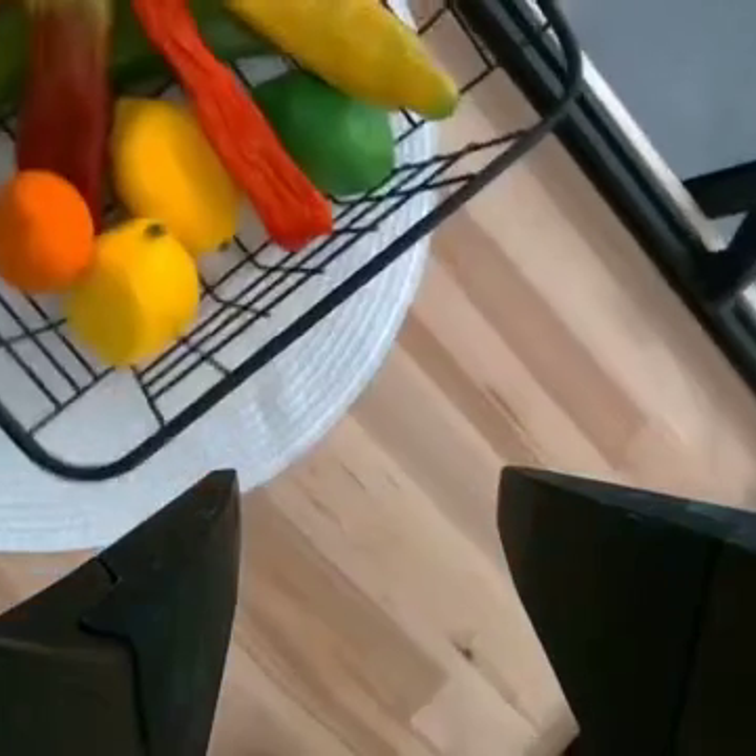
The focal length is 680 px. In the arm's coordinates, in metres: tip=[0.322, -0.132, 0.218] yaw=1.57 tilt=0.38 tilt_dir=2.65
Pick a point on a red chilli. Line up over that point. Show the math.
Red chilli: pixel (225, 114)
Spot straight below the gripper: (246, 405)
Error right in the picture ≈ -0.014 m
Error up in the picture ≈ 0.120 m
Picture right, in the arm's axes = (cos(yaw), sin(yaw)) = (cos(1.57), sin(1.57)) = (0.001, 1.000)
Picture up, in the arm's axes = (-sin(yaw), cos(yaw)) = (-1.000, 0.001)
Move = error right × picture right + error up × picture up = -0.014 × (0.001, 1.000) + 0.120 × (-1.000, 0.001) = (-0.120, -0.014) m
New position = tip + move = (0.322, -0.132) + (-0.120, -0.014) = (0.202, -0.146) m
Length of the move = √((-0.120)² + (-0.014)²) = 0.121 m
Lined up already (within 0.02 m)? 0.121 ≥ 0.02, so no
